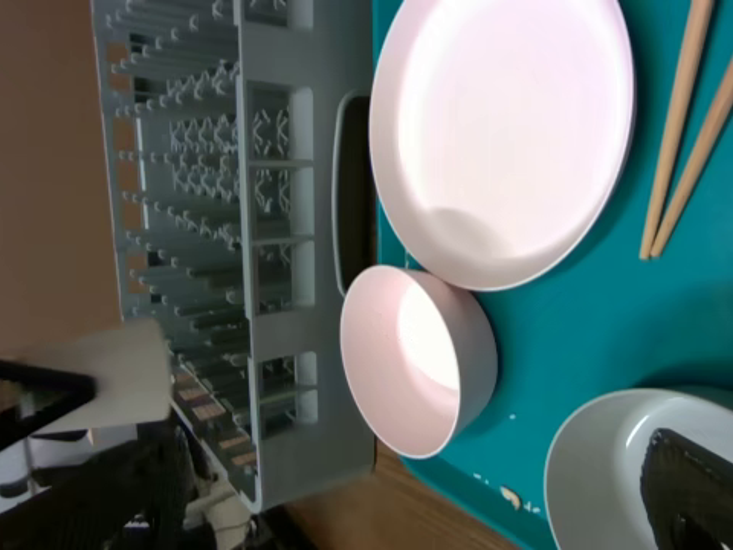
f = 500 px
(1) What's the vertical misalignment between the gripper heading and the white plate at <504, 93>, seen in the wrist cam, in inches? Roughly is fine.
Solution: 2 up
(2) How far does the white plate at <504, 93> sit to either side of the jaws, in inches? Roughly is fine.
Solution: 2 to the right
